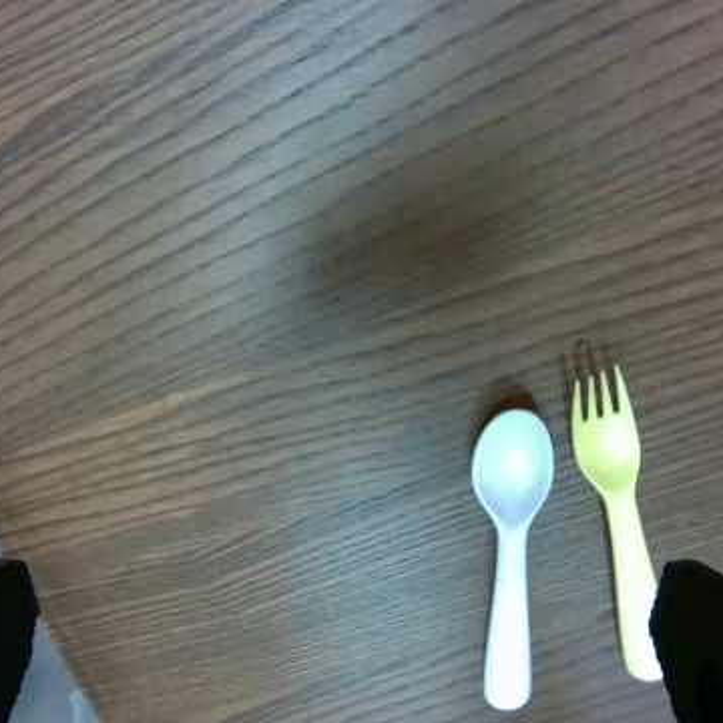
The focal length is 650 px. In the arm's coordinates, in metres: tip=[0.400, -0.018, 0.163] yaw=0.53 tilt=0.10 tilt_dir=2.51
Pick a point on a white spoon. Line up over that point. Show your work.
White spoon: pixel (515, 444)
Where the gripper would land: (353, 303)
Error right in the picture: about 0.065 m
Error up in the picture: about -0.053 m
Picture right, in the arm's axes = (cos(yaw), sin(yaw)) = (cos(0.53), sin(0.53)) = (0.863, 0.506)
Picture up, in the arm's axes = (-sin(yaw), cos(yaw)) = (-0.506, 0.863)
Move = error right * picture right + error up * picture up = 0.065 * (0.863, 0.506) + (-0.053) * (-0.506, 0.863) = (0.083, -0.013) m
New position = tip + move = (0.400, -0.018) + (0.083, -0.013) = (0.483, -0.031) m
Length of the move = sqrt(0.083^2 + (-0.013)^2) = 0.084 m
Already lined up (within 0.02 m)? 0.084 >= 0.02, so no
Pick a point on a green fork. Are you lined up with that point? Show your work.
Green fork: pixel (605, 430)
Where the gripper would land: (353, 303)
Error right in the picture: about 0.100 m
Error up in the picture: about -0.048 m
Picture right, in the arm's axes = (cos(yaw), sin(yaw)) = (cos(0.53), sin(0.53)) = (0.863, 0.506)
Picture up, in the arm's axes = (-sin(yaw), cos(yaw)) = (-0.506, 0.863)
Move = error right * picture right + error up * picture up = 0.100 * (0.863, 0.506) + (-0.048) * (-0.506, 0.863) = (0.111, 0.009) m
New position = tip + move = (0.400, -0.018) + (0.111, 0.009) = (0.511, -0.009) m
Length of the move = sqrt(0.111^2 + 0.009^2) = 0.111 m
Lined up (within 0.02 m)? 0.111 >= 0.02, so no
